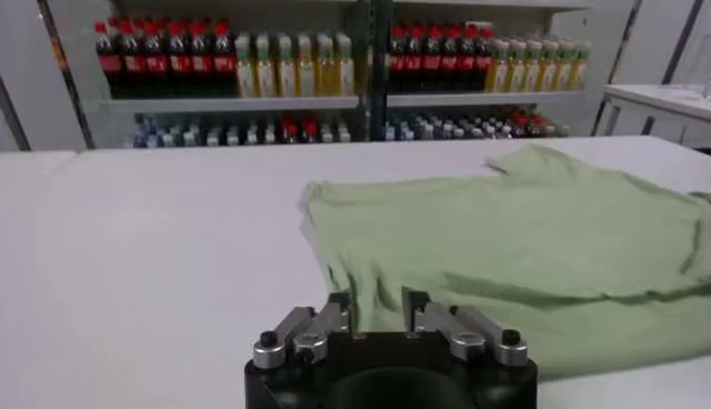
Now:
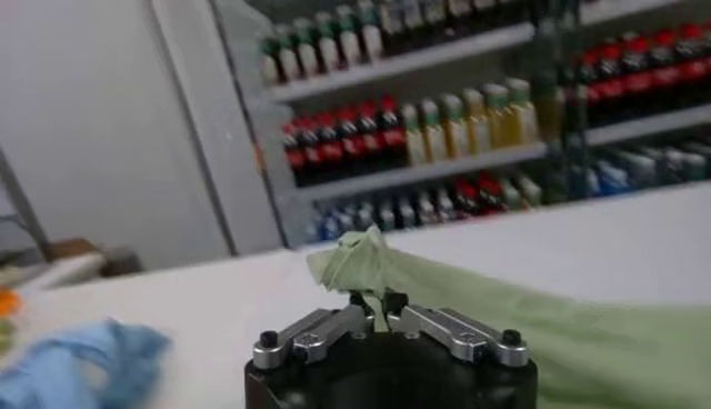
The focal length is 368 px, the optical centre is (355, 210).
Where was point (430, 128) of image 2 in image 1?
[261, 62]
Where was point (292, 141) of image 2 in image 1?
[107, 44]
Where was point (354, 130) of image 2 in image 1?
[182, 47]
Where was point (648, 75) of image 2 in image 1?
[438, 58]
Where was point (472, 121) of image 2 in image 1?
[300, 65]
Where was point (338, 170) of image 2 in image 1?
[161, 86]
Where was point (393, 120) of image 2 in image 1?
[224, 46]
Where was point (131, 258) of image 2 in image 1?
out of view
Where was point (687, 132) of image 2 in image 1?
[458, 110]
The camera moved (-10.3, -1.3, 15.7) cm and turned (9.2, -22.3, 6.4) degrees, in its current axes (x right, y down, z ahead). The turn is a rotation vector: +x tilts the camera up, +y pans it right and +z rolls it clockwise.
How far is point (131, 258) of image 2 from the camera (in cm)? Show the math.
Match in image 1: out of view, so can't triangulate
Estimated depth ≈ 226.4 cm
